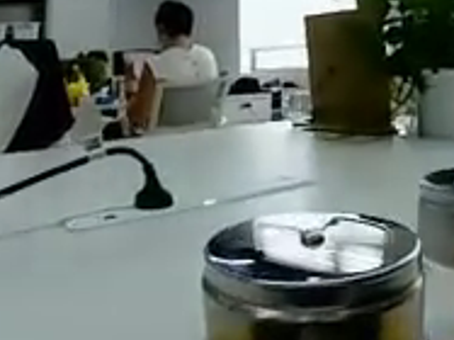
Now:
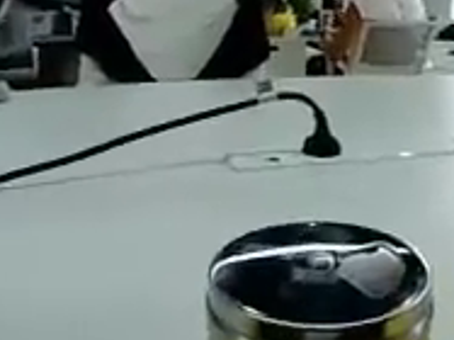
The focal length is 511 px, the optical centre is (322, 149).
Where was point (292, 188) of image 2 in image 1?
[135, 240]
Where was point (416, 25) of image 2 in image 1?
[210, 82]
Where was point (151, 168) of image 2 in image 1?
out of view
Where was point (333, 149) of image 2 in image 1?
[165, 200]
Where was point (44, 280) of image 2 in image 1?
out of view
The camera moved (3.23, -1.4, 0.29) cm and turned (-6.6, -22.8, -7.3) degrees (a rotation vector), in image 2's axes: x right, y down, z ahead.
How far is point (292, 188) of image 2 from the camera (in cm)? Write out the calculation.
Match in image 1: (135, 240)
Lens distortion: too large to triangulate
Depth ≈ 40.0 cm
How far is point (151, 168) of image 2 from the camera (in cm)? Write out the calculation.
Match in image 1: out of view, so can't triangulate
Depth ≈ 43.4 cm
